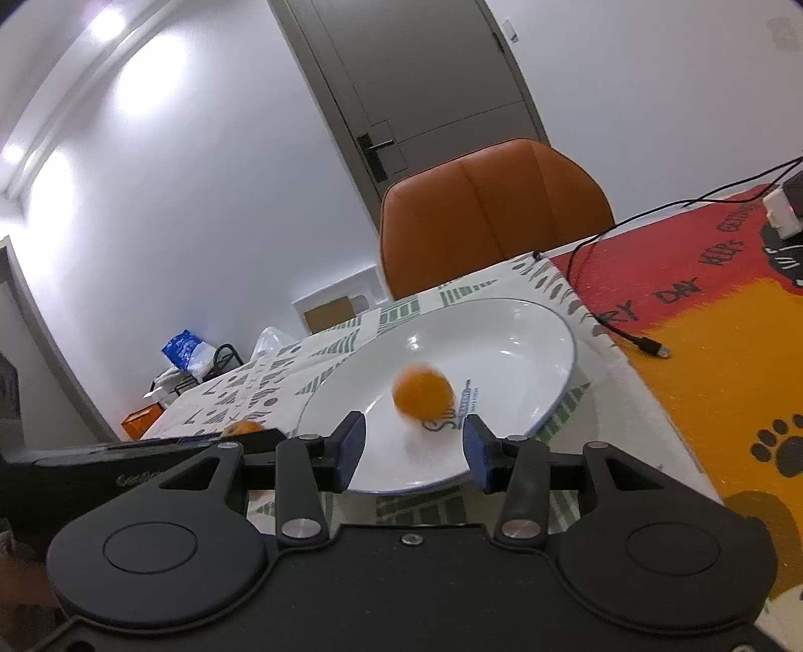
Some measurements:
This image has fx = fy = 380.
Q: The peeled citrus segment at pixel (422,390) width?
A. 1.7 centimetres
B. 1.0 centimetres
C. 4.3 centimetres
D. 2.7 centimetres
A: C
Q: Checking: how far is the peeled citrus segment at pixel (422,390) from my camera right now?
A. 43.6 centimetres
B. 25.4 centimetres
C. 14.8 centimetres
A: B
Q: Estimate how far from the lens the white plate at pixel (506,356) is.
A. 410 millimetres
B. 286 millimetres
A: B
